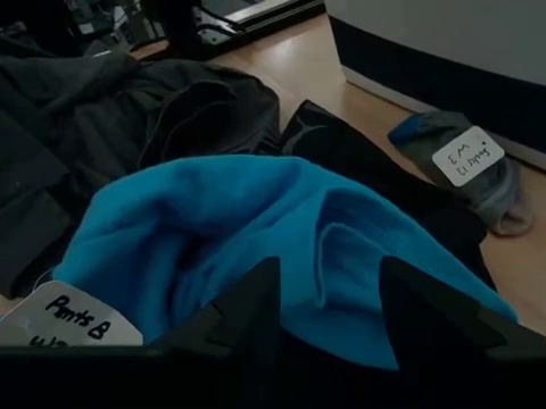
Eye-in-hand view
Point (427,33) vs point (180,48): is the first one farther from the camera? no
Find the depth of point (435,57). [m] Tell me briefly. About 0.336 metres from the camera.
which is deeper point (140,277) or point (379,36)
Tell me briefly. Point (379,36).
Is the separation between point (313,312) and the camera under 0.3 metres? yes
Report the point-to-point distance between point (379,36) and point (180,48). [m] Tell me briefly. Roughly 0.383 metres in a straight line.
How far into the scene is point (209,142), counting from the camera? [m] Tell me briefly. Depth: 0.399 metres.
